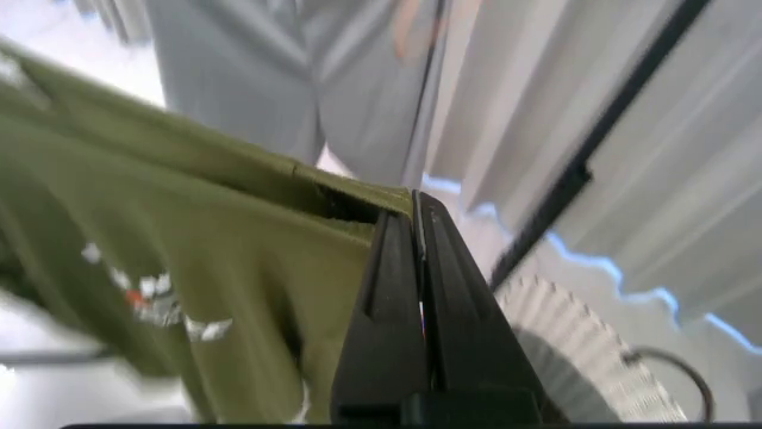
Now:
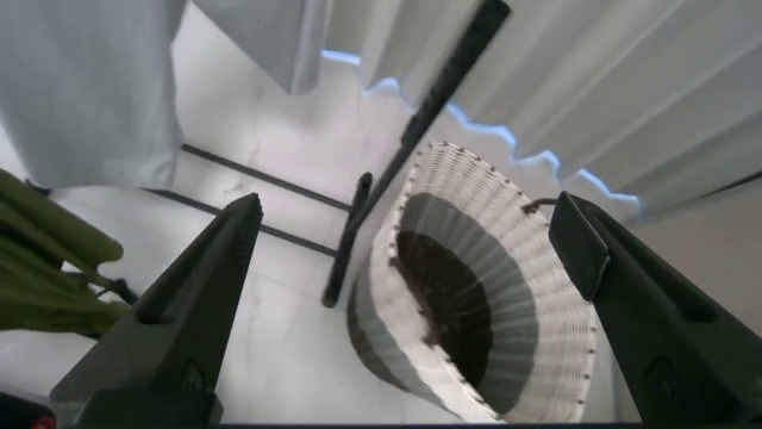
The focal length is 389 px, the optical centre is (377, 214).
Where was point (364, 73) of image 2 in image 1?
[464, 200]
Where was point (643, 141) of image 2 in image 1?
out of view
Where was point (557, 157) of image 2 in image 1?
[674, 299]
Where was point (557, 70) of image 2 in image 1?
[666, 209]
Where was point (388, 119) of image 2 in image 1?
[484, 244]
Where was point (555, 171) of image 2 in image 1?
[673, 313]
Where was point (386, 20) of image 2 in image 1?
[486, 157]
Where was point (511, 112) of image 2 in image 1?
[615, 246]
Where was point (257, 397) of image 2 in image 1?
out of view
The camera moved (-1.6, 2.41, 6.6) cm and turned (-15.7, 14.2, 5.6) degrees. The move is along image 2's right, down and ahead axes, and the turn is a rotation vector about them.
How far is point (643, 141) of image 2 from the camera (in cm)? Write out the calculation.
Match in image 1: out of view, so can't triangulate
Depth by eye ≈ 121.4 cm
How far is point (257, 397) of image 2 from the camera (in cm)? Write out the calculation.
Match in image 1: out of view, so can't triangulate
Depth by eye ≈ 85.9 cm
